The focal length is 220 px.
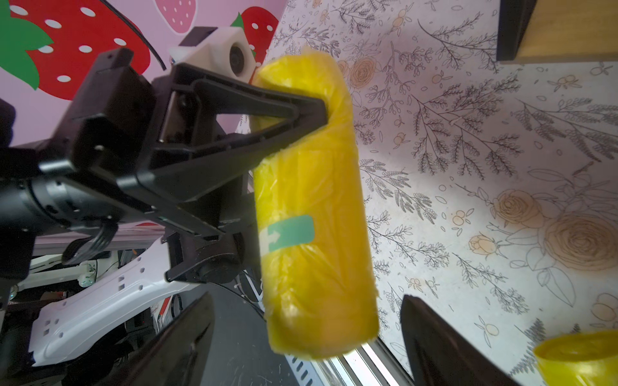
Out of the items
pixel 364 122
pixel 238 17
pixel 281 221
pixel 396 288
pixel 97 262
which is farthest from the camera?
pixel 97 262

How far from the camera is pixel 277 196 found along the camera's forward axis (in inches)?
4.21

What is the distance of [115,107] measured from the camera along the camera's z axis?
0.324ft

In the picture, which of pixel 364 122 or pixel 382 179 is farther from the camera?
pixel 364 122

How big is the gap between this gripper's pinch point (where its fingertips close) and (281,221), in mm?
39

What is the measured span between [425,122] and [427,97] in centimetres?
2.6

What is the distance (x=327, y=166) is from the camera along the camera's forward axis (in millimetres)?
107

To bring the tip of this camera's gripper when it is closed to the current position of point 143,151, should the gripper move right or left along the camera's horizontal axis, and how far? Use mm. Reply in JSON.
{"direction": "left", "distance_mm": 75}

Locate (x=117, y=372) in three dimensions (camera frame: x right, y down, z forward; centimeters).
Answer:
(-5.2, 4.8, 6.0)

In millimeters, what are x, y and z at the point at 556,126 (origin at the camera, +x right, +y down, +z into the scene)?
(202, -47, 173)

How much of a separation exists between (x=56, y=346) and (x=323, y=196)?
1.416ft

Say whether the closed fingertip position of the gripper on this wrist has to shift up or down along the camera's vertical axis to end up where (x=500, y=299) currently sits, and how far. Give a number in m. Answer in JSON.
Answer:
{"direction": "down", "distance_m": 0.037}

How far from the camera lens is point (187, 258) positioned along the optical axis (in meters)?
0.264

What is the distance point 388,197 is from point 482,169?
0.294ft

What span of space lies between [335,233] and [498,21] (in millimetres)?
259

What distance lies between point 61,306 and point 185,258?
8.47 inches

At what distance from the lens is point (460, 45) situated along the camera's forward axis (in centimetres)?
22.3

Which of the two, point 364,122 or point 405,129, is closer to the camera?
point 405,129

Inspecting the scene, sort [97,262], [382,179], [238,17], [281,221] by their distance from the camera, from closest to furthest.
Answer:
[281,221]
[382,179]
[238,17]
[97,262]

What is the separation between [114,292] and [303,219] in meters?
0.334

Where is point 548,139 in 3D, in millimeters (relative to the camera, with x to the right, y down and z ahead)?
(198, -38, 175)

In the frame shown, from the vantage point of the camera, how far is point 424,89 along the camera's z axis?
241 mm

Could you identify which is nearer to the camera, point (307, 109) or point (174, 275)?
point (307, 109)

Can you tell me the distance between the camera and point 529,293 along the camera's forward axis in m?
0.173

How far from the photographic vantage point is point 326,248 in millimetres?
99

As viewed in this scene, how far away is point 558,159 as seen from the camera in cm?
17.1

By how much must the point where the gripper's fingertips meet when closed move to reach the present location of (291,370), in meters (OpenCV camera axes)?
(-0.020, 0.193, 0.216)
